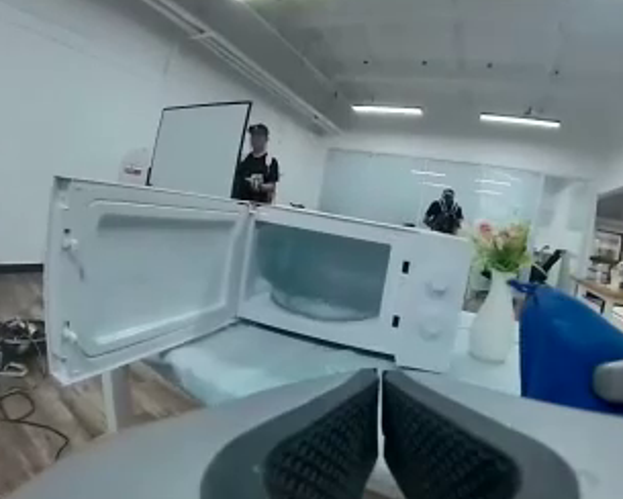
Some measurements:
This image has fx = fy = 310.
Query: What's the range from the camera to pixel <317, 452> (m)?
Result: 0.08 meters
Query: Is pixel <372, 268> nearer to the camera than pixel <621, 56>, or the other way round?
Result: Pixel <372, 268>
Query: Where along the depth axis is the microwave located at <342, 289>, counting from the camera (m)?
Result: 0.66 meters
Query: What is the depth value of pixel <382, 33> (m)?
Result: 3.85 meters
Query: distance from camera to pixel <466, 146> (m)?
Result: 5.23 meters
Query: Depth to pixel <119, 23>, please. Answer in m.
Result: 2.72 meters
